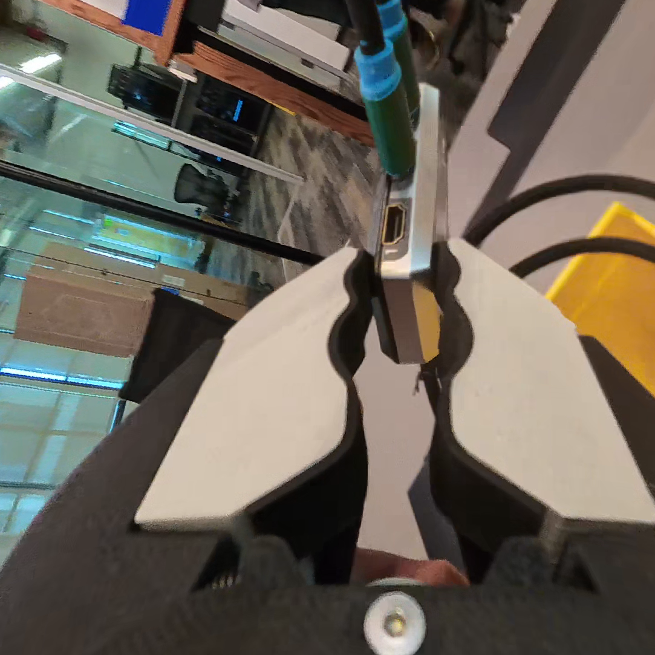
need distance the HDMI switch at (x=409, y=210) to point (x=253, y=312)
5.2 centimeters.
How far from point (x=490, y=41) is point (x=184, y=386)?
220.2 centimeters.
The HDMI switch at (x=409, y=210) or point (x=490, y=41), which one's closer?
The HDMI switch at (x=409, y=210).
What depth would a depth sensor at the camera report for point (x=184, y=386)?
8.7 centimeters.
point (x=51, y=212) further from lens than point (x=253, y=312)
Yes.
